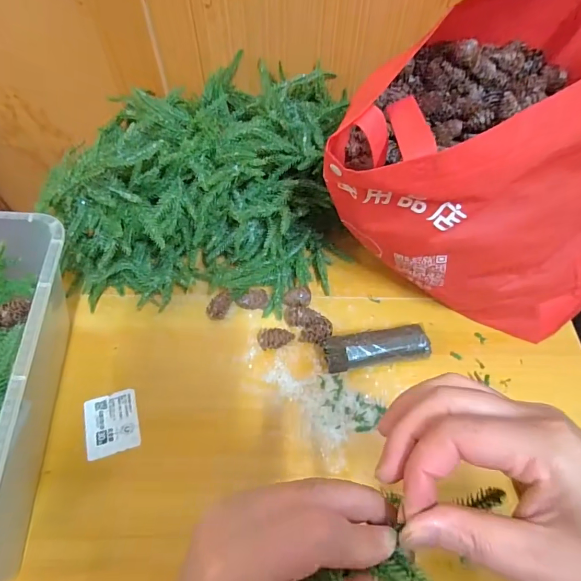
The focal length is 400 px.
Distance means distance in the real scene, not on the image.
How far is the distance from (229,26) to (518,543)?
23.05 inches

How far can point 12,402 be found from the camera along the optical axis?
26.6 centimetres

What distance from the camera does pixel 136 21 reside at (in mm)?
510

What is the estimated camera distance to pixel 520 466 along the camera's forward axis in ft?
0.49

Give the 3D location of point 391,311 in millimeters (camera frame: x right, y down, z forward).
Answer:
(115, 24, 463)

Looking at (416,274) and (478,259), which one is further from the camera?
(416,274)

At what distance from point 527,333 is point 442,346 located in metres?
0.10

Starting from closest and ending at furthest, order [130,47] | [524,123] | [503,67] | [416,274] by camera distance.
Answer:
[524,123]
[416,274]
[503,67]
[130,47]

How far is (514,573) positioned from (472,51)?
19.17 inches

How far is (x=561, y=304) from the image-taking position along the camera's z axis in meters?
0.42

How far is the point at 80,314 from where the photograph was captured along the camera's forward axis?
45.6cm

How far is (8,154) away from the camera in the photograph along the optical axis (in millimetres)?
681

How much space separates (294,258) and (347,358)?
0.13 m

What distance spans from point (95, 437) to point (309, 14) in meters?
0.54

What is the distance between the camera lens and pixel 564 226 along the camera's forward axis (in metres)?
0.38

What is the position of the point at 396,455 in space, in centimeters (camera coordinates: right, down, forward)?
(4.6, 7.1, 17.4)

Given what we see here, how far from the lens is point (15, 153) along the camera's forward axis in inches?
26.72

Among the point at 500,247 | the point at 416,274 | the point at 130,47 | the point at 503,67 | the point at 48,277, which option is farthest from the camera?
the point at 130,47

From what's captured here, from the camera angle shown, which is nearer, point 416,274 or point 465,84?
point 416,274

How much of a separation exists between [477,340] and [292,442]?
9.17 inches

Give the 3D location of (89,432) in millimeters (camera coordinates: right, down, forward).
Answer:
(-192, 136, 385)

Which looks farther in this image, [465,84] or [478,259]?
[465,84]

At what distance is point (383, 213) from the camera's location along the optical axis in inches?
14.06
